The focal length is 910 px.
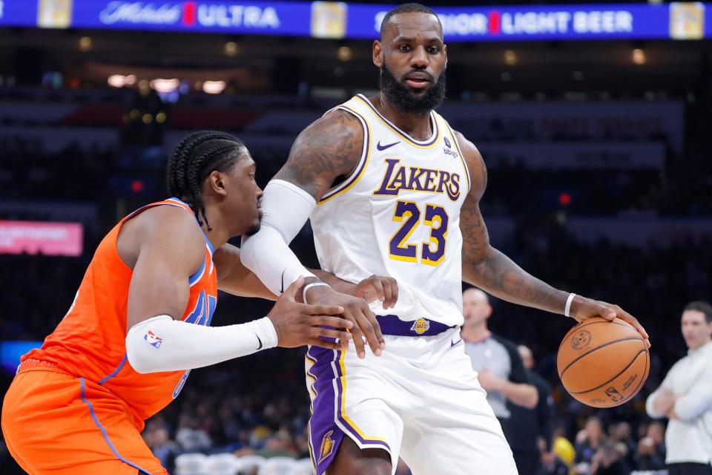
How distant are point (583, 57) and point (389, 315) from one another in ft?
66.1

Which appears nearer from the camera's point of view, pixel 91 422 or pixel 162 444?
pixel 91 422

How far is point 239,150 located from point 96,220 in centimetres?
1807

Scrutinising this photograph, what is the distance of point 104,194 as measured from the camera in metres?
21.2

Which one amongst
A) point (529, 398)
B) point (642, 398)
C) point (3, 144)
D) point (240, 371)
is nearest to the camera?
point (529, 398)

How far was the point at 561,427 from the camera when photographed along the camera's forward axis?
43.4ft

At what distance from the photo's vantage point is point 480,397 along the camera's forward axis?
3.61m

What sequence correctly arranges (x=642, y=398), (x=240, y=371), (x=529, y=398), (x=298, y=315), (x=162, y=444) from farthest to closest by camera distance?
(x=240, y=371) → (x=642, y=398) → (x=162, y=444) → (x=529, y=398) → (x=298, y=315)

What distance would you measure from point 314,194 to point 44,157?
1989cm

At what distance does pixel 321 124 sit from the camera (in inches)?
142

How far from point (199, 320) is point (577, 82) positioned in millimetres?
23346

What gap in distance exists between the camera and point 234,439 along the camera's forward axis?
14.2 metres

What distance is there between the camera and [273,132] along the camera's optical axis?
72.0 ft

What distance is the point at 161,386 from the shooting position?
3123 millimetres

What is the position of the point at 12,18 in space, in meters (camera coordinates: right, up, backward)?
(-7.86, 5.01, -20.86)

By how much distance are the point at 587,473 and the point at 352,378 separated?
22.5 feet

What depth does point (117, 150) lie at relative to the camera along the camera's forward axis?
71.6ft

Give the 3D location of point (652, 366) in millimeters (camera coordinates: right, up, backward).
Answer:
(4997, -2170, -15383)

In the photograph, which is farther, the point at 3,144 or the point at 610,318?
the point at 3,144

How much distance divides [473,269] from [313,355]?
3.20ft

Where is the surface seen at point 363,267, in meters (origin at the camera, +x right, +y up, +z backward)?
(0.03, -0.12, -3.51)

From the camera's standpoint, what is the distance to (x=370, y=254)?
11.6 feet
